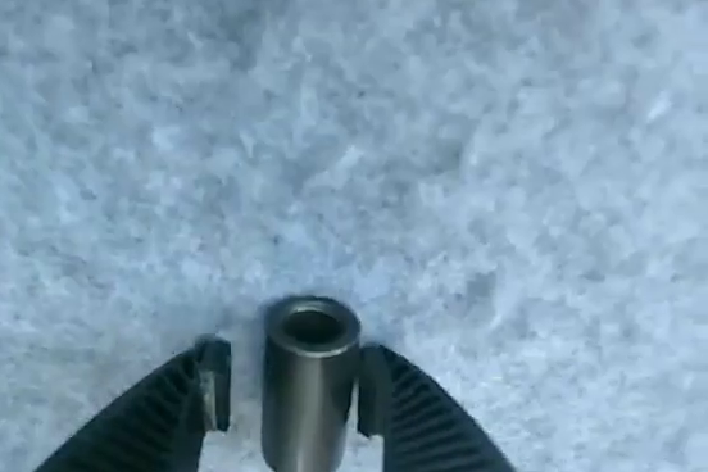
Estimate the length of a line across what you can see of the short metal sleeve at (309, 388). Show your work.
Physical span ≈ 1.7 cm
Opposite edges: (264, 386), (352, 390)
Span in the image = √((352 − 264)² + (390 − 386)²) = 88 px
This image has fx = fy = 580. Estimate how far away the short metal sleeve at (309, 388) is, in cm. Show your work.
Depth = focal length × physical span / span in the image = 580 × 1.7 / 88 = 11.2 cm
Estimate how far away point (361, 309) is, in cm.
12.1
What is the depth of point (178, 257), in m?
0.12
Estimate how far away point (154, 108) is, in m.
0.10
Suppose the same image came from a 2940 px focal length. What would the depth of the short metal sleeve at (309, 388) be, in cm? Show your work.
Depth = focal length × physical span / span in the image = 2940 × 1.7 / 88 = 56.8 cm
